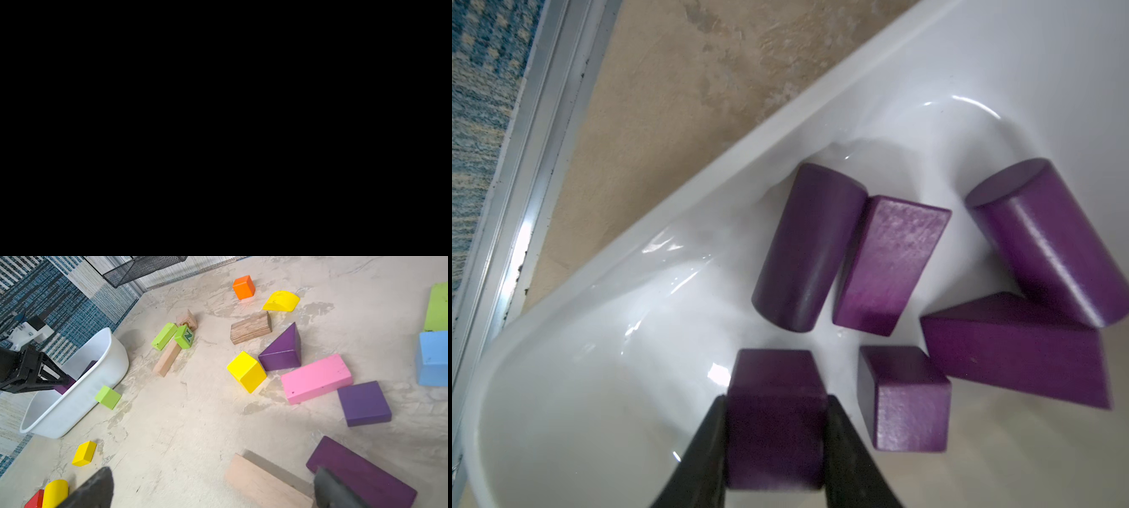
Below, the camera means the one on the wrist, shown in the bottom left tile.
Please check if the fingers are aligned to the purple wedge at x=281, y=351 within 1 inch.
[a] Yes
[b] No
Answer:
b
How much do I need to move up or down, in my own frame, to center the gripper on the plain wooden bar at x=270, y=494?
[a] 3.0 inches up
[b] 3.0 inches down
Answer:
b
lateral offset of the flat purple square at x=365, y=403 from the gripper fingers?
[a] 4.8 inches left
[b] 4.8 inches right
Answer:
b
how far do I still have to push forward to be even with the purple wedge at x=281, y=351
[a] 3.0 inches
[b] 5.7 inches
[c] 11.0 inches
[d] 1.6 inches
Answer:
b
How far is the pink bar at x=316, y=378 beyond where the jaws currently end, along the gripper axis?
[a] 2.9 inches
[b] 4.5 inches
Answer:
b
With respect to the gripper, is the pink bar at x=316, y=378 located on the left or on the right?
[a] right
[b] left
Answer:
a
